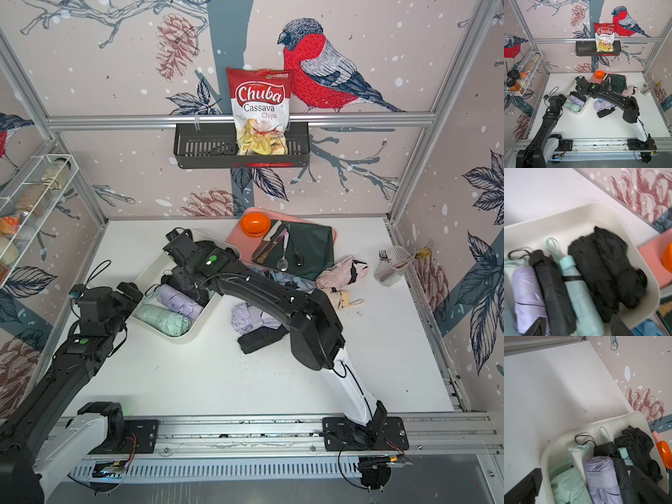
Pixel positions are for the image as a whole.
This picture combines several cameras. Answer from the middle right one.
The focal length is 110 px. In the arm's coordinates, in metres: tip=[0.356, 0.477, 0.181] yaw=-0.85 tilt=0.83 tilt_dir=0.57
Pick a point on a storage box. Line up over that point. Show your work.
Storage box: pixel (530, 232)
Going straight down, the gripper lands at: (568, 311)
Gap right in the picture ~ -0.091 m
Gap up in the picture ~ 0.152 m
Picture right, in the arm's axes = (cos(yaw), sin(yaw)) = (cos(-0.85), sin(-0.85)) = (0.660, -0.751)
Picture up, in the arm's axes = (-sin(yaw), cos(yaw)) = (0.751, 0.660)
Move = gap right * picture right + gap up * picture up = -0.091 * (0.660, -0.751) + 0.152 * (0.751, 0.660) = (0.054, 0.169) m
Target = tip + move = (0.356, 0.477) + (0.054, 0.169) = (0.410, 0.646) m
Distance to move = sqrt(0.054**2 + 0.169**2) = 0.177 m
Lined up before the move (within 0.02 m)? 0.177 >= 0.02, so no
